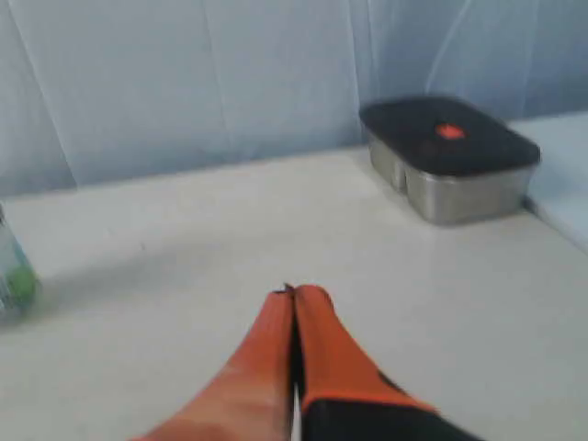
Please report the distance between the lens and the dark lid located at (447, 156). -> 0.527m
Give me the depth of the spot at pixel (359, 50). -> 0.681m
Please identify which of the spot at pixel (147, 387) and the spot at pixel (339, 372) is nearest the camera. -> the spot at pixel (339, 372)
State how much farther from the camera the spot at pixel (585, 102) is than the spot at pixel (90, 397). -> 0.436m
If I'm looking through this camera, how far away is the spot at pixel (308, 62)? -> 0.678m
what depth is the spot at pixel (505, 385) at -> 0.347m
